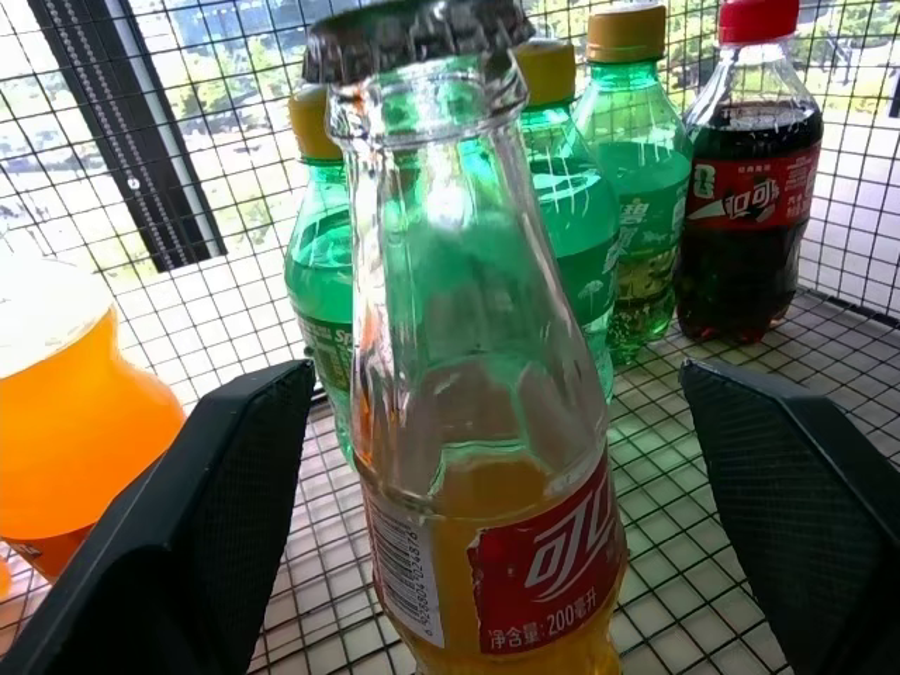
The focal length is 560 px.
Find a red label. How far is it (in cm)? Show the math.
Pixel: (761, 193)
Endpoints: (751, 160), (756, 227)
Size in the image = √((756 - 751)² + (227 - 160)²) = 67 px
True size ≈ 3.0 cm
Depth = focal length · true size / size in the image = 560 · 3.0 / 67 = 25.1 cm
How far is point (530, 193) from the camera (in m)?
0.094
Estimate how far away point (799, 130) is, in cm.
23.3
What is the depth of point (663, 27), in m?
0.213
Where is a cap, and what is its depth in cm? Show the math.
Pixel: (626, 34)
Endpoints: (588, 32), (665, 32)
Size in the image = 665 - 588 = 77 px
True size ≈ 2.9 cm
Depth = focal length · true size / size in the image = 560 · 2.9 / 77 = 21.1 cm
